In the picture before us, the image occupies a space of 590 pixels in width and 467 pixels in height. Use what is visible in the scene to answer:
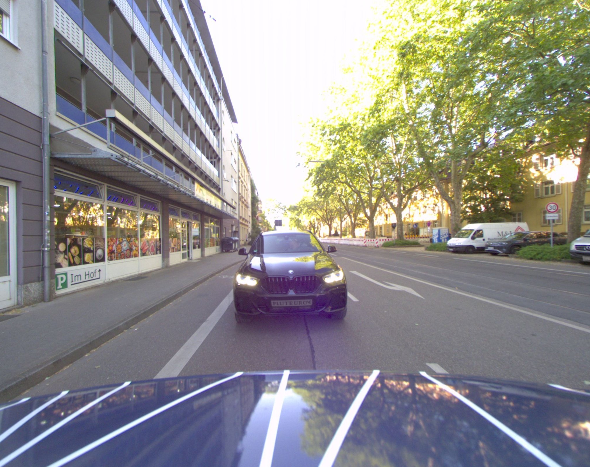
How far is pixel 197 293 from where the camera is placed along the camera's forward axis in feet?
26.8

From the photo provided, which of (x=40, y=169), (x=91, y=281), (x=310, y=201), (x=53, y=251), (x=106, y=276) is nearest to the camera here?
(x=40, y=169)

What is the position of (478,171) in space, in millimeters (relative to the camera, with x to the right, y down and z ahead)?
(21094, -7062, 31341)

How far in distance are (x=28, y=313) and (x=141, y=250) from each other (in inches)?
193

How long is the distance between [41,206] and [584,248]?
64.0 feet

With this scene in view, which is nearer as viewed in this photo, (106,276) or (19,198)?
(19,198)

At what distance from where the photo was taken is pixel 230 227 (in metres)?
29.1

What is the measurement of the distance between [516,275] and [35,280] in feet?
47.6

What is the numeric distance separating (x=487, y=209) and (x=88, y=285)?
125 feet

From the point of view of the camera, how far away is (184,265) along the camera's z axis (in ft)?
44.9

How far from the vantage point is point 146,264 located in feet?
33.8

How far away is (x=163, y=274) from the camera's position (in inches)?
420

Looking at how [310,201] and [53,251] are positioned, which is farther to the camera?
[310,201]

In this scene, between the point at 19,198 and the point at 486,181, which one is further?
the point at 486,181

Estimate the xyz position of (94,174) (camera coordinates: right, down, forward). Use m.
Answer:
(-5.38, -1.57, 6.94)

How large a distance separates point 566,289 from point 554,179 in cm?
2813

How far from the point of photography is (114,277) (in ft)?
26.9

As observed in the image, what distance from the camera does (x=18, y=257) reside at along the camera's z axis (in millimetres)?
4959

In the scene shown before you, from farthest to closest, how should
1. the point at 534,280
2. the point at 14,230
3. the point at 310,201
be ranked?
1. the point at 310,201
2. the point at 534,280
3. the point at 14,230

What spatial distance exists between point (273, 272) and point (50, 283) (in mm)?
5176

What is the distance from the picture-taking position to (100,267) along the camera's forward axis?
748cm

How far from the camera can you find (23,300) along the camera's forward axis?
16.4ft

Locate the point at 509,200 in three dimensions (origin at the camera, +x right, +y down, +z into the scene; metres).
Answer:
(23.02, -3.52, 29.43)
